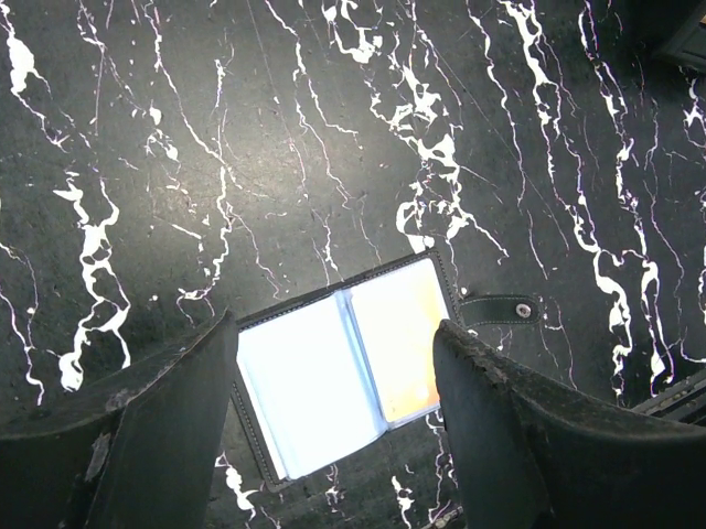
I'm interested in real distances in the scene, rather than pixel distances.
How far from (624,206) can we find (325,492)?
311mm

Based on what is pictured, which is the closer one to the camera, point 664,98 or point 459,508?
point 459,508

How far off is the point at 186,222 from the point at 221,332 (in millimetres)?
156

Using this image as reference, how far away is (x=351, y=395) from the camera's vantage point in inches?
11.49

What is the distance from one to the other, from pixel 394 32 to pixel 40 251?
0.25m

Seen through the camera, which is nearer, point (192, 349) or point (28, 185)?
point (192, 349)

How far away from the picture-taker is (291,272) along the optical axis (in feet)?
0.95

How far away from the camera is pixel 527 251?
349 millimetres

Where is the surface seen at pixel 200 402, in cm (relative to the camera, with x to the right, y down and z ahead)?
(-3.6, 3.2, 11.0)

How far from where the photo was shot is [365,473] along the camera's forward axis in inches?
12.16

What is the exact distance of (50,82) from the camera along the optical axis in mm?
243

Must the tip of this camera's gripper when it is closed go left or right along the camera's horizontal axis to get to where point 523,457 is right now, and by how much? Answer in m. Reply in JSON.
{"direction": "right", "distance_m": 0.034}

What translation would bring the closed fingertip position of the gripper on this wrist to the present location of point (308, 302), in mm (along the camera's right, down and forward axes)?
(-21, 4, 141)

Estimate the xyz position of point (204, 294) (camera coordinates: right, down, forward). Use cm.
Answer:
(-8.6, 1.7, 27.2)

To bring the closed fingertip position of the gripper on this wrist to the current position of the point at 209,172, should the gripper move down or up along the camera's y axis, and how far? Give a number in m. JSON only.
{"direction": "up", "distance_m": 0.072}

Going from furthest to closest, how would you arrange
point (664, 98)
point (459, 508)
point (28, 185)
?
point (664, 98) → point (459, 508) → point (28, 185)

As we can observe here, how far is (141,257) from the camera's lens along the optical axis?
0.26m

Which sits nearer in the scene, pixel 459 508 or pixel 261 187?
pixel 261 187

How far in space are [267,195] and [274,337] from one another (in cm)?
8.4

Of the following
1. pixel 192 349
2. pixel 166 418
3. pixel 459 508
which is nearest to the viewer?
pixel 166 418

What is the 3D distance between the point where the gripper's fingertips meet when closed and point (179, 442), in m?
0.06

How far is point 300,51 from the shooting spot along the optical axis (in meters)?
0.29

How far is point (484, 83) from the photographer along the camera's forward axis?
1.096ft

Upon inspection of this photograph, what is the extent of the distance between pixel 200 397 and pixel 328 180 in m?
0.20

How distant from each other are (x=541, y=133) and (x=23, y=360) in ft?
1.18

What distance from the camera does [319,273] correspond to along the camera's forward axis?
295 millimetres

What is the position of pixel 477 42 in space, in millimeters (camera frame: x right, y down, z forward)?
(85, -153, 331)
